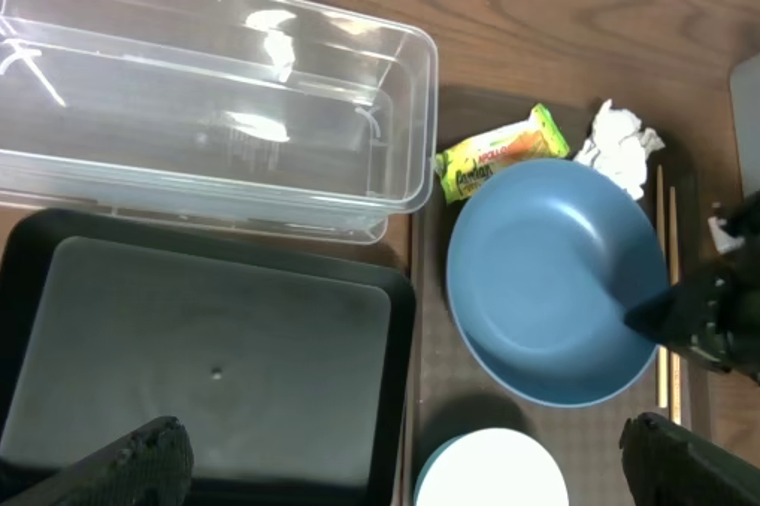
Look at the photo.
Quick check: the blue bowl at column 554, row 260 or the black tray at column 239, row 336, which is closer to the claw?
It's the black tray.

